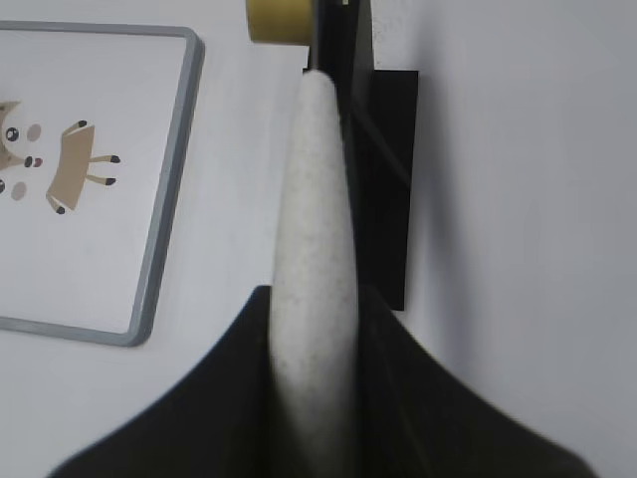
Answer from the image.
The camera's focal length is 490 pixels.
Looking from the camera, how much further away is the surface at (83,145) than the surface at (341,70)? 14.5 cm
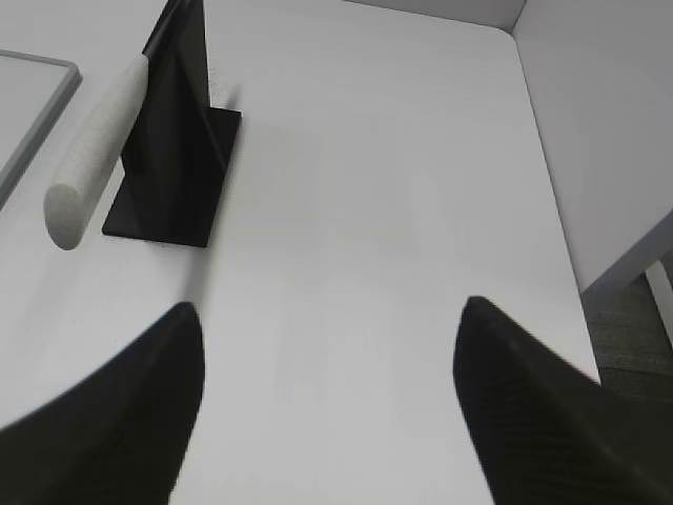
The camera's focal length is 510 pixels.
Looking from the camera, how much further away is the surface at (363,405) than the surface at (461,362)? 22.9 cm
